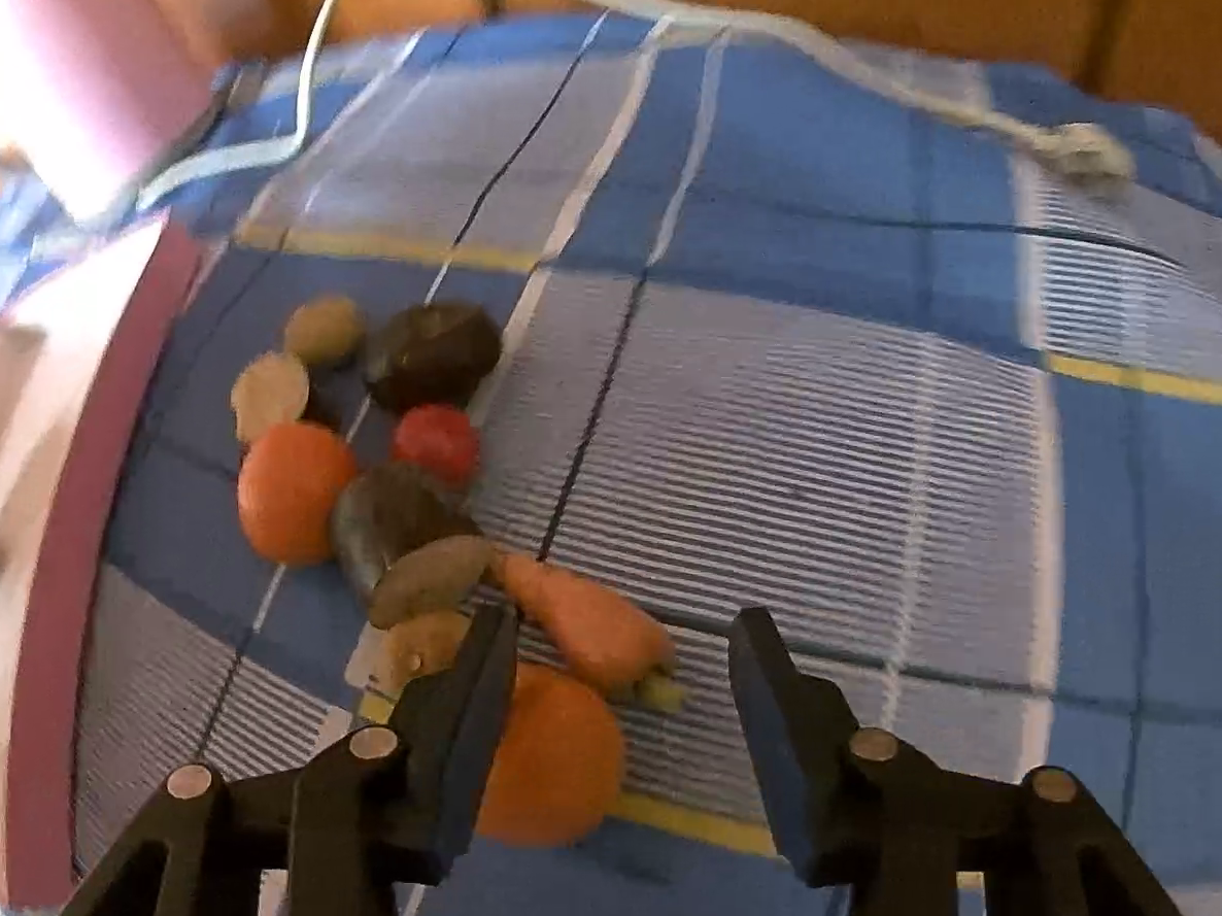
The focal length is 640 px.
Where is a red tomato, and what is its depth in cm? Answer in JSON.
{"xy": [437, 438], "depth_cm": 16.2}
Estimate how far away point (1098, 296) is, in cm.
16.4
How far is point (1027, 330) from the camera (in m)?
0.177
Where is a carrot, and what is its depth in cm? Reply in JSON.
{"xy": [614, 647], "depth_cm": 12.9}
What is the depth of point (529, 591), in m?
0.147
